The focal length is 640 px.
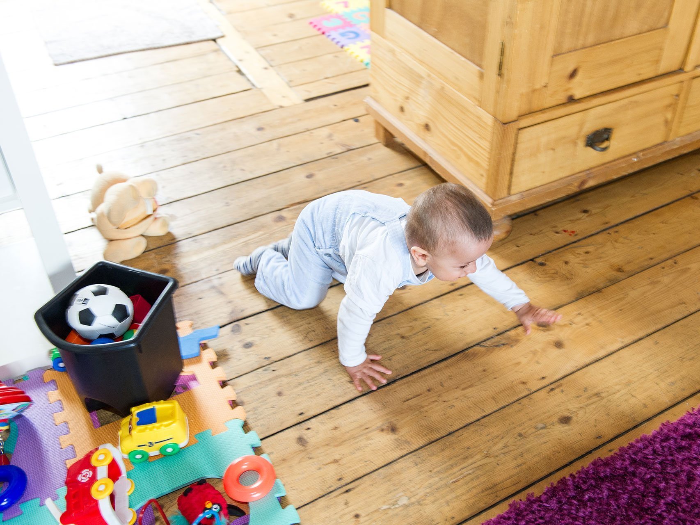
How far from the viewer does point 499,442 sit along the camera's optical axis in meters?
1.20

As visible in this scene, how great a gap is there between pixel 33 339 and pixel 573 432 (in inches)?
43.3

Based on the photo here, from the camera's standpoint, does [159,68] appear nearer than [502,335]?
No

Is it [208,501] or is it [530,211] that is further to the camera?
[530,211]

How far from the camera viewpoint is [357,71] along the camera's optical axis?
239cm

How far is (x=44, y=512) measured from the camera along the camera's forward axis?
1087 millimetres

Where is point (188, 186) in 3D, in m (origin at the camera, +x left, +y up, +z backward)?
(0.47, 0.22, -1.87)

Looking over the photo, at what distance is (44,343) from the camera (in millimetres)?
1334

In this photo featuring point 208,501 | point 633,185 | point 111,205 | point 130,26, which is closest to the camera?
point 208,501

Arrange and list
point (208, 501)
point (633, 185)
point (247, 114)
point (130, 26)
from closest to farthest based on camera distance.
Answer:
point (208, 501) < point (633, 185) < point (247, 114) < point (130, 26)

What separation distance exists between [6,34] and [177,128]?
3.67ft

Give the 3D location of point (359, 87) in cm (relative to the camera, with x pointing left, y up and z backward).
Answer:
(-3, 63, -231)

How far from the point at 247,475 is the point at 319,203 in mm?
541

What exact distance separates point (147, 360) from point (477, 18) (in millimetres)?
980

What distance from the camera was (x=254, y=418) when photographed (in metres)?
1.25

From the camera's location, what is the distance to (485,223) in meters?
1.07

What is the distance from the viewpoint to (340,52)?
2500mm

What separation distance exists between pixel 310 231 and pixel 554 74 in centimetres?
64

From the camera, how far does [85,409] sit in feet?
4.11

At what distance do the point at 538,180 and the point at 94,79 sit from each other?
168 cm

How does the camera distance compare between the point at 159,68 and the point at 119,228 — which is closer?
the point at 119,228

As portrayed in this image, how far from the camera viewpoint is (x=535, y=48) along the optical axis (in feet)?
4.39

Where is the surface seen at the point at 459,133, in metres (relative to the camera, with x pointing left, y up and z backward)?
(-0.27, 0.32, -1.59)
